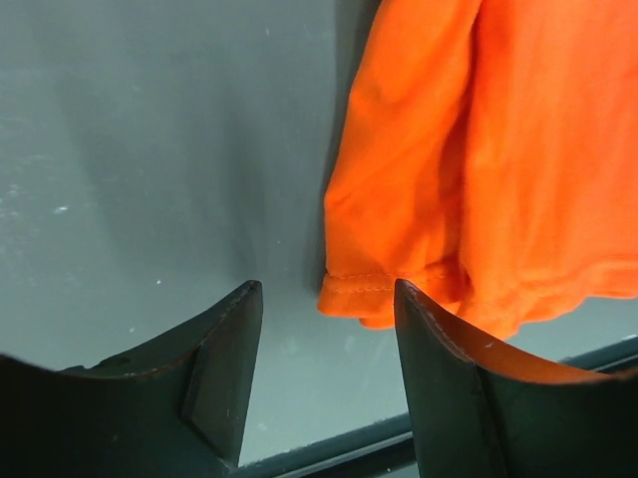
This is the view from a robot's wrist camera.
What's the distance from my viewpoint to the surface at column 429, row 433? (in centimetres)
9.6 centimetres
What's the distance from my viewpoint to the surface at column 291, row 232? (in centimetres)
15.2 centimetres
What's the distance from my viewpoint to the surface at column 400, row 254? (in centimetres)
15.8 centimetres
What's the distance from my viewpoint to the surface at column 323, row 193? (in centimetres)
15.0 centimetres
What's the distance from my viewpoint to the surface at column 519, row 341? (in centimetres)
21.1 centimetres
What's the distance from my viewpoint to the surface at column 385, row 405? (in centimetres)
20.2 centimetres
